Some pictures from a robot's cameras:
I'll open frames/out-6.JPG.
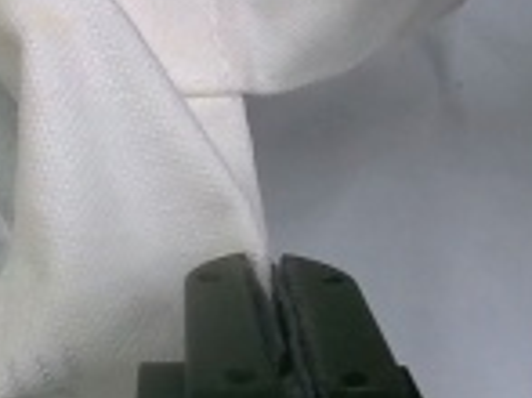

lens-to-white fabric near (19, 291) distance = 11 centimetres
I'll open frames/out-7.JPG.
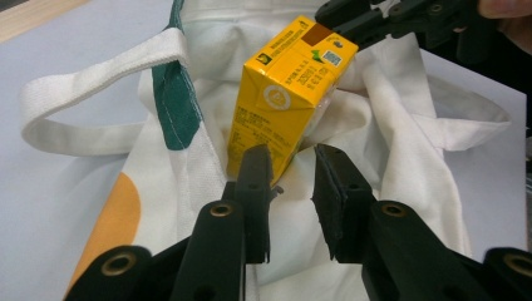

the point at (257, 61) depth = 13 centimetres
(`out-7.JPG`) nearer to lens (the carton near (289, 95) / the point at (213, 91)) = the carton near (289, 95)
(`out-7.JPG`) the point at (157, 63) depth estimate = 13 centimetres
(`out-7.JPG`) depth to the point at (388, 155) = 18 centimetres
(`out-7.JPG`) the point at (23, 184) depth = 19 centimetres
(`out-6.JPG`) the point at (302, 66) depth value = 16 centimetres
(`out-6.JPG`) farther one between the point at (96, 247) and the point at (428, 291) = the point at (428, 291)
